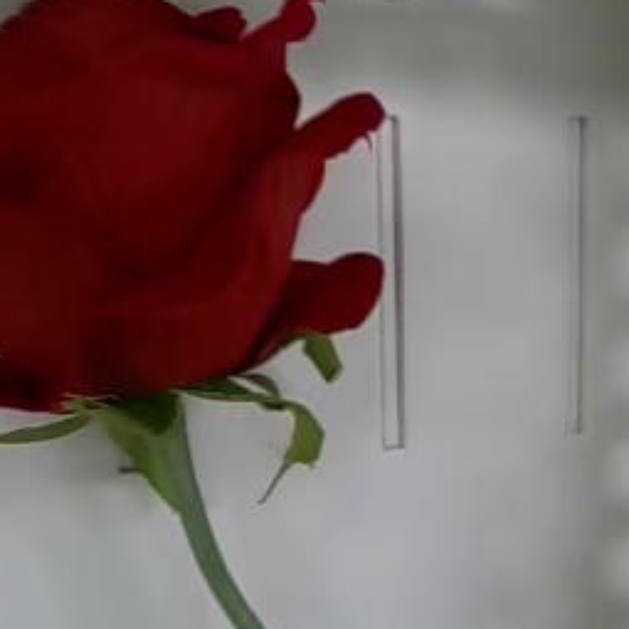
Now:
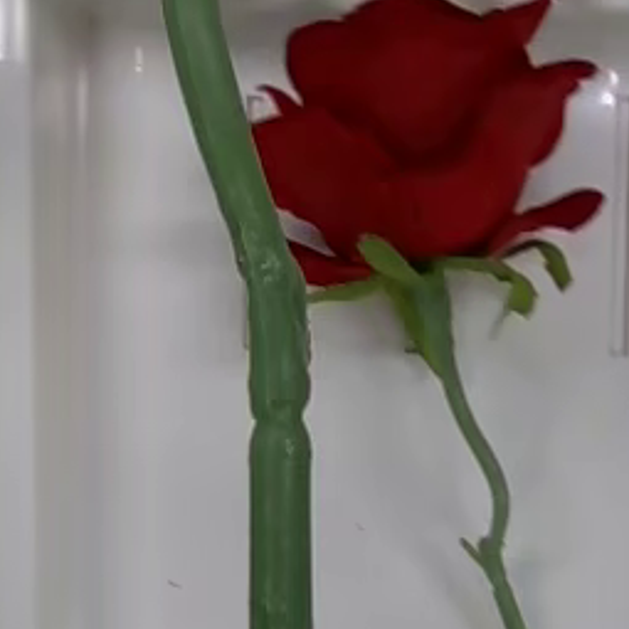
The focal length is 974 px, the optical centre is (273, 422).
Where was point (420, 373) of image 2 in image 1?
[148, 501]
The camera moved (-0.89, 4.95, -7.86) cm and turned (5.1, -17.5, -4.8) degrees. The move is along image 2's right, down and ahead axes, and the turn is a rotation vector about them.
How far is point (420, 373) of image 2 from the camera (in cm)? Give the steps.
Match in image 1: (148, 501)
Lens distortion: small
Without the rotation = (148, 501) rotated by (-5.1, 17.5, 4.8) degrees = (438, 592)
Shift in y = 592 - 373 = 219 px
Pixels from centre = 592 - 422 = 170 px
Depth = (focal length * move down - pixels from centre * move ahead) / shift = (974 * 4.95 - 170 * (-7.86)) / 219 = (4821.3 - (-1336.2)) / 219 = 6157.5 / 219 = 28.1 cm
